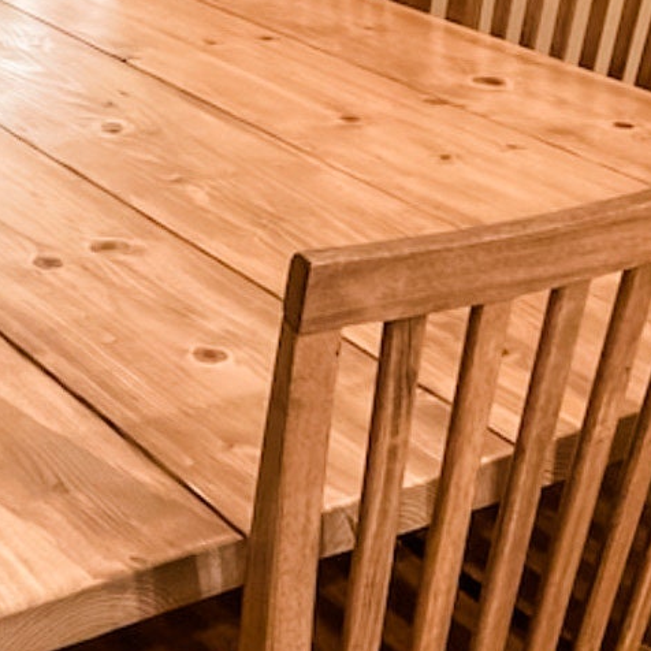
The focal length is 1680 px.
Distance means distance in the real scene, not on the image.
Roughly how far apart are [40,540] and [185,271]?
0.41 meters

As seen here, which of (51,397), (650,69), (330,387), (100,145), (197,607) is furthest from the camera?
(650,69)

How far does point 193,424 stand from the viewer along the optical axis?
45.2 inches

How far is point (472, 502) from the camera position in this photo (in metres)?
1.01

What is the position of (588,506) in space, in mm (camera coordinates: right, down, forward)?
(163, 113, 1060)

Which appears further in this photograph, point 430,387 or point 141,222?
point 141,222

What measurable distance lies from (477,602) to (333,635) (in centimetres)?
12

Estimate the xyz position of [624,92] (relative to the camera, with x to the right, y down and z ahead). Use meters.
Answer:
(0.32, -0.25, 1.85)

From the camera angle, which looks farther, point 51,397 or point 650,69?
point 650,69

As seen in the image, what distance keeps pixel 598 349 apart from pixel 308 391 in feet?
1.53

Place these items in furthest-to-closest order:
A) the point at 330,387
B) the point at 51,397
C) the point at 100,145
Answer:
the point at 100,145 > the point at 51,397 > the point at 330,387

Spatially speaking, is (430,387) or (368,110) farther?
(368,110)

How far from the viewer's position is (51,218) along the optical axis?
1.47m

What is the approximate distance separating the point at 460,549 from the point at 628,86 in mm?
961

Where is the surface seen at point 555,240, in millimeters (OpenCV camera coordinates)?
(119, -44, 882)

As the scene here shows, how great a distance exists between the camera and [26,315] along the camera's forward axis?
129cm

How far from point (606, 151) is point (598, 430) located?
0.70 metres

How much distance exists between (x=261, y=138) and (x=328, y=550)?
711 mm

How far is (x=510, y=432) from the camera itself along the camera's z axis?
3.78 ft

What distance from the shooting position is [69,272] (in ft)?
4.48

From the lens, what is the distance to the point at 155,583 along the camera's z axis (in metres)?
1.00

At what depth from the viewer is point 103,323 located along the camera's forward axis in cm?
128

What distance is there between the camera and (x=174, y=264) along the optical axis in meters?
1.39
